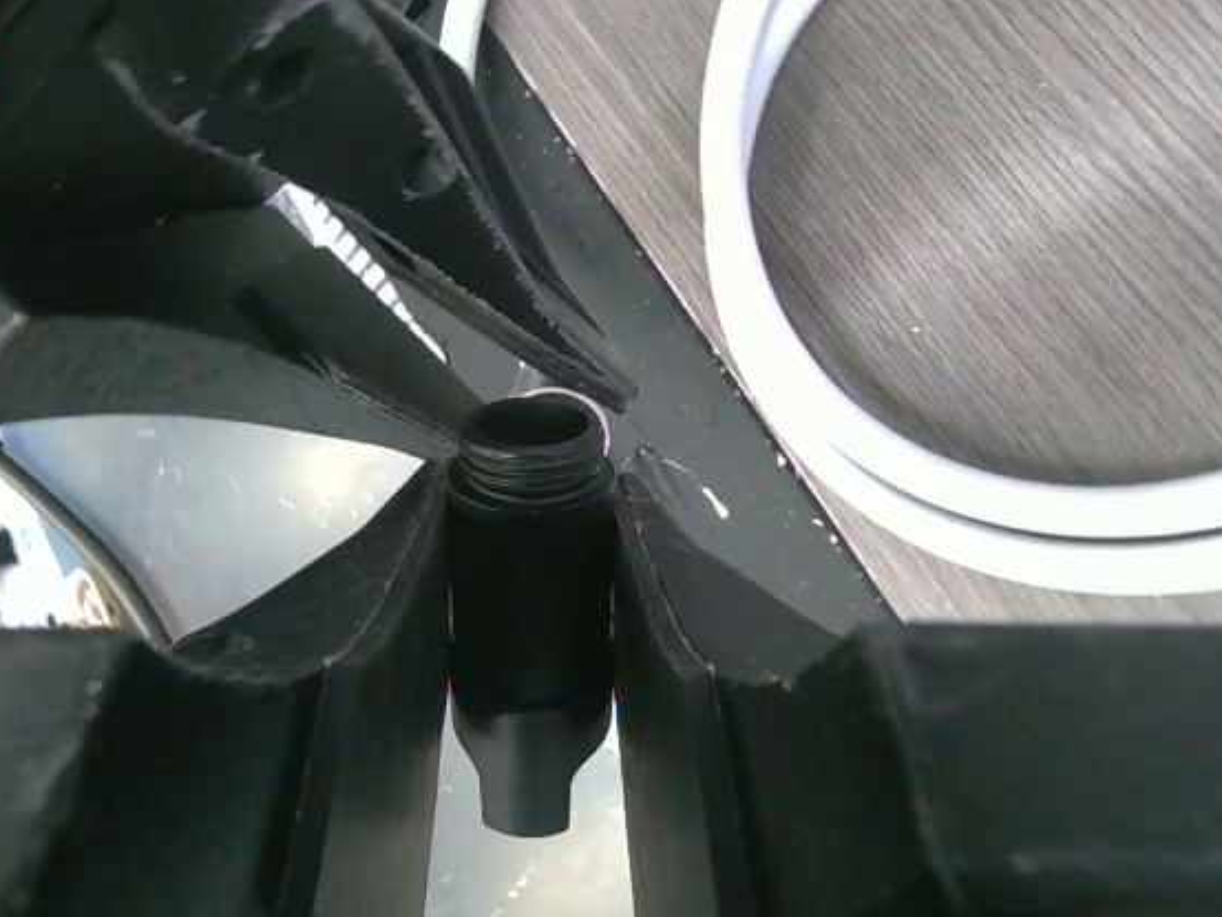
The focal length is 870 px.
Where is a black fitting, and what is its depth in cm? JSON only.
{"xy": [527, 619], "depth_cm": 11.9}
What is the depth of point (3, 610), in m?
0.615
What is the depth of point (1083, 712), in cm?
3.2
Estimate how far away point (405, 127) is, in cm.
10.9
